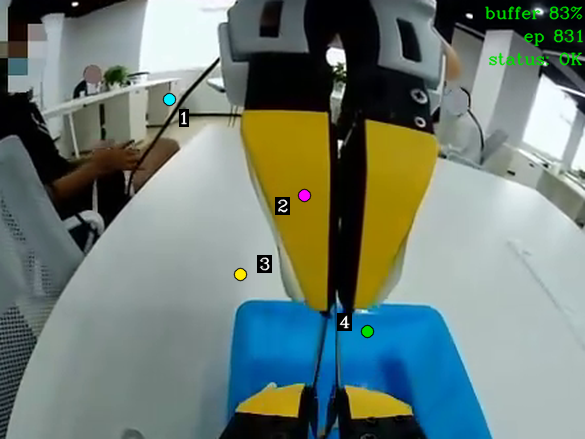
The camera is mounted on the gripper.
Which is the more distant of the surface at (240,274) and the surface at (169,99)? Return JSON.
{"answer": "surface at (169,99)"}
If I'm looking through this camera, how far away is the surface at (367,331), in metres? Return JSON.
{"answer_m": 0.156}
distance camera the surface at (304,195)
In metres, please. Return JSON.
{"answer_m": 0.062}
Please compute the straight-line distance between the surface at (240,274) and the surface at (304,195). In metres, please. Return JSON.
{"answer_m": 0.190}
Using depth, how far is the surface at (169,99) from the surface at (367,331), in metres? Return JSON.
{"answer_m": 4.266}
